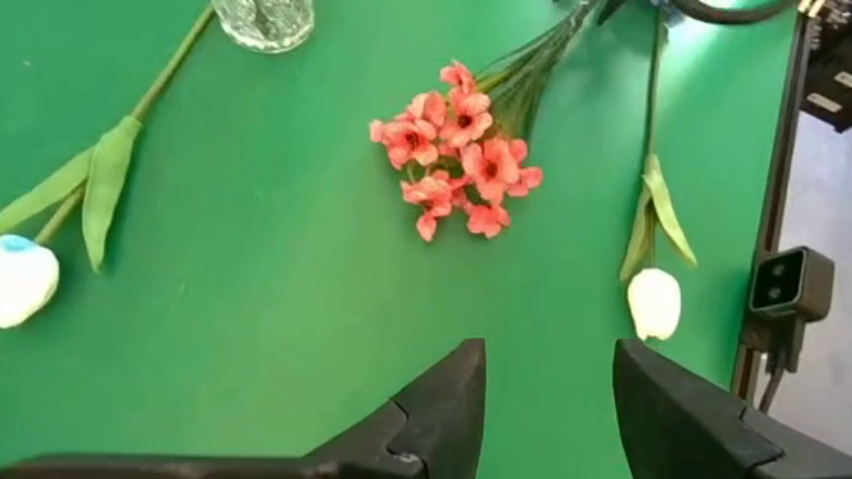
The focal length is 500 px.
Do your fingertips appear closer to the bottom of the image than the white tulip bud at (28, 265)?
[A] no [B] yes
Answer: [B] yes
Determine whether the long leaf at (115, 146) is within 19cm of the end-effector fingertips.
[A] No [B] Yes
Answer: [A] No
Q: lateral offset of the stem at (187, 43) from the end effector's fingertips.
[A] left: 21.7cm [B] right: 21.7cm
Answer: [A] left: 21.7cm
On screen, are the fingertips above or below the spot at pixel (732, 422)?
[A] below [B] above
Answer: [B] above
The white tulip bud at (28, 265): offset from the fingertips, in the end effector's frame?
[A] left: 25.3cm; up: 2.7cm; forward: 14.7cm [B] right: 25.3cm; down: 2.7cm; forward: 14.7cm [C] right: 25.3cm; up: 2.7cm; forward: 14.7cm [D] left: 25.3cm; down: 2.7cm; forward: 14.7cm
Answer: [D] left: 25.3cm; down: 2.7cm; forward: 14.7cm
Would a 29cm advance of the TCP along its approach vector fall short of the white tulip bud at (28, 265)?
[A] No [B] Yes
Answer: [A] No
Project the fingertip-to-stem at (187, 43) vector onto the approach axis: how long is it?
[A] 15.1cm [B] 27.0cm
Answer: [B] 27.0cm
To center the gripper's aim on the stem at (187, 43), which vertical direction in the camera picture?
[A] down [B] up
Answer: [B] up
